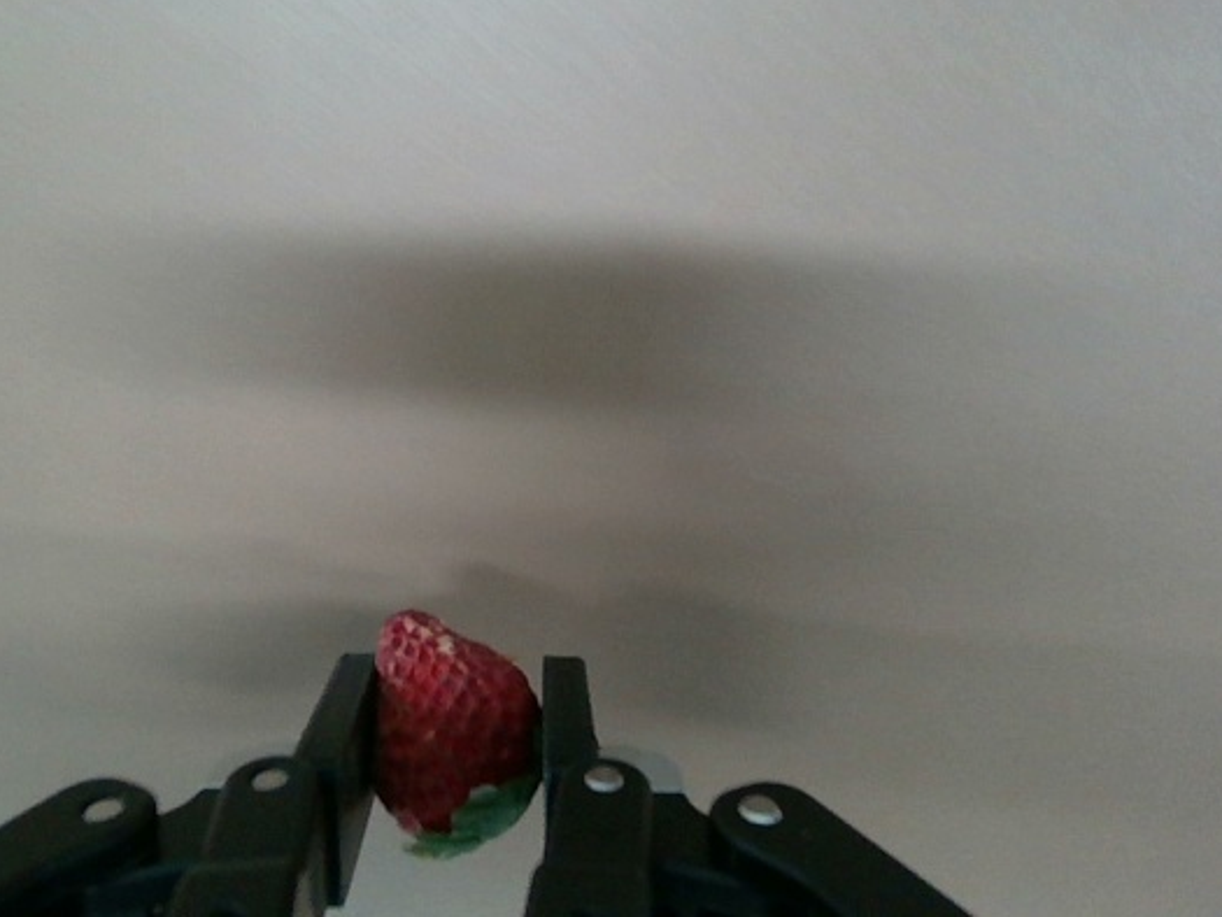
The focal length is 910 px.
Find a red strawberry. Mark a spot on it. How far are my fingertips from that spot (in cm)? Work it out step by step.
Where the fingertips would meet: pixel (458, 709), depth ≈ 16.4 cm
Red strawberry: pixel (441, 711), depth ≈ 14.0 cm
Forward = object depth - fingertip depth = 14.0 - 16.4 = -2.4 cm
Right of the fingertips ≈ -0.1 cm
Down from the fingertips ≈ -0.9 cm
Distance = sqrt(forward^2 + right^2 + down^2) = sqrt((-2.4)^2 + (-0.1)^2 + (-0.9)^2) = 2.6 cm
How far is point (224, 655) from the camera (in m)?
0.195
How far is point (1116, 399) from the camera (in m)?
0.179
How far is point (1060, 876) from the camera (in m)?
0.207
